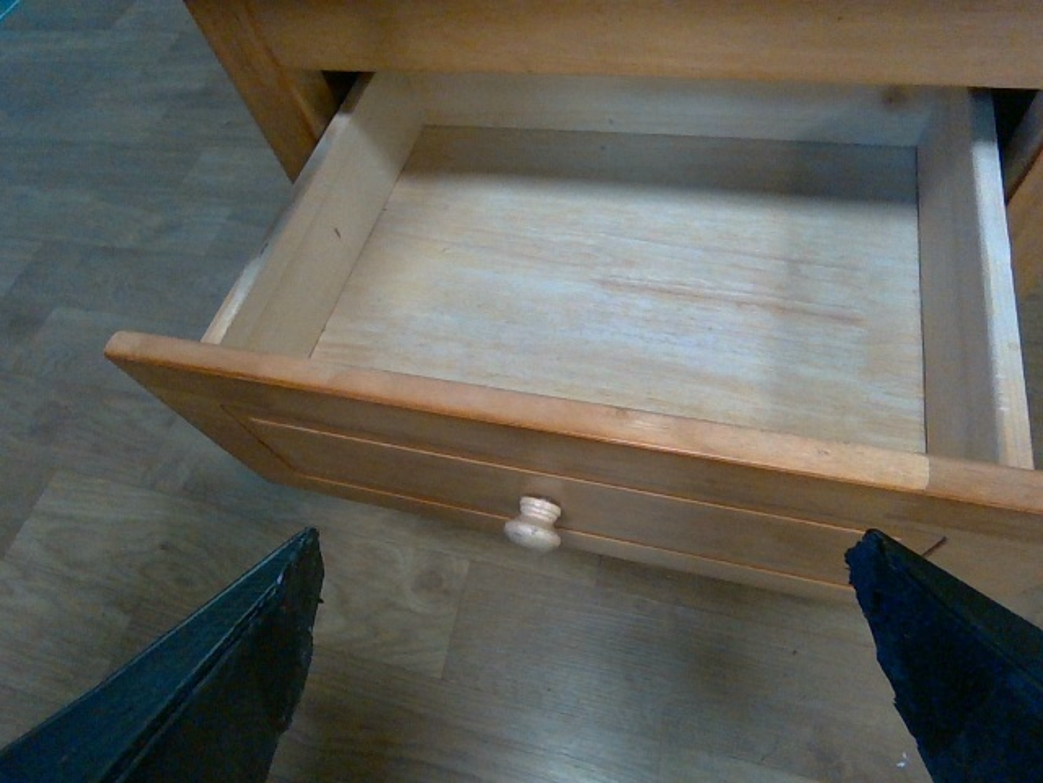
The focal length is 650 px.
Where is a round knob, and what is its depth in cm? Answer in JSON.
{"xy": [533, 522], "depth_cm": 27.5}
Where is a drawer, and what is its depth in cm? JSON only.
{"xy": [620, 312], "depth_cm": 36.8}
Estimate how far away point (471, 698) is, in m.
0.56
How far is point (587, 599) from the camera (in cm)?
58.6
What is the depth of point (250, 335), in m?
0.32
